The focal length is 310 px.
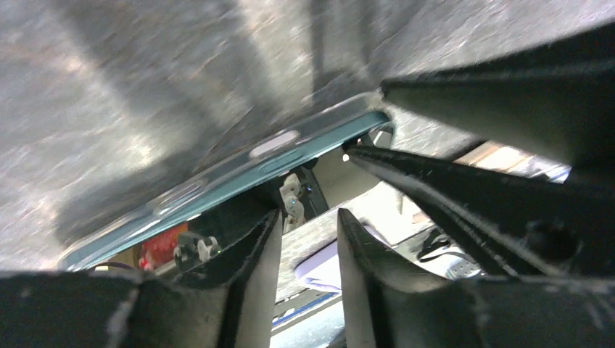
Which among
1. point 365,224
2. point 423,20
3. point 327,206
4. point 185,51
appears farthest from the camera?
point 365,224

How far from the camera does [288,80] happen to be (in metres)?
0.111

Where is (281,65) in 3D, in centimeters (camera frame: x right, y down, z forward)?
(-1.0, -3.7, 10.5)

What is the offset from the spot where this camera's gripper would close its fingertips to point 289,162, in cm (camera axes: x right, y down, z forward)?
(-0.7, -2.3, -2.5)

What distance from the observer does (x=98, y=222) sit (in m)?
0.122

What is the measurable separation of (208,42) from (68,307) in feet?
0.252

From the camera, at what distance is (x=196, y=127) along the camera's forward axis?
0.357 feet

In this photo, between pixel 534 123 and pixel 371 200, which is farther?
pixel 371 200

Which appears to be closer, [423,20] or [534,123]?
[534,123]

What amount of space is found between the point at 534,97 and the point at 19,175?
15.0 centimetres

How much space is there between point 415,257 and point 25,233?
1.364ft

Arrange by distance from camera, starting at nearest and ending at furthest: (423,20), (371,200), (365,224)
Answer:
(423,20) < (371,200) < (365,224)

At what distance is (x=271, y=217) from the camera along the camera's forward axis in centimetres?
12.5

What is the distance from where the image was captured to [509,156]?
239 millimetres

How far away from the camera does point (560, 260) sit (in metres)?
0.062

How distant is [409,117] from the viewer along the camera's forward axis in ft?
0.543

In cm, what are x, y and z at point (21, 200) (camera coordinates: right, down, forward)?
(-9.3, 0.8, 9.9)

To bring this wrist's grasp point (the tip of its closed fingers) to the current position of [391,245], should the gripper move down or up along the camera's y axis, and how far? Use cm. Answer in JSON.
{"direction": "down", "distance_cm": 5.9}

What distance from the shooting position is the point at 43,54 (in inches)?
2.89

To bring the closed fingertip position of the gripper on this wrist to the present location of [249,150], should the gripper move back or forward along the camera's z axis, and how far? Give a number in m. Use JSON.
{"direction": "back", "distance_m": 0.024}

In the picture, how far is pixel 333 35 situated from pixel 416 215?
213 mm

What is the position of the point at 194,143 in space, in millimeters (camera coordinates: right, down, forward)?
(-43, -11, 114)

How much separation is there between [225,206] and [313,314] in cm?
33.2

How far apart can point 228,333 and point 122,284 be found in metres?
0.028

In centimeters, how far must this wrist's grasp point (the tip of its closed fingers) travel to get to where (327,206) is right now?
2.8

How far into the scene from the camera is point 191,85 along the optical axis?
0.096m

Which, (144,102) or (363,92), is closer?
(144,102)
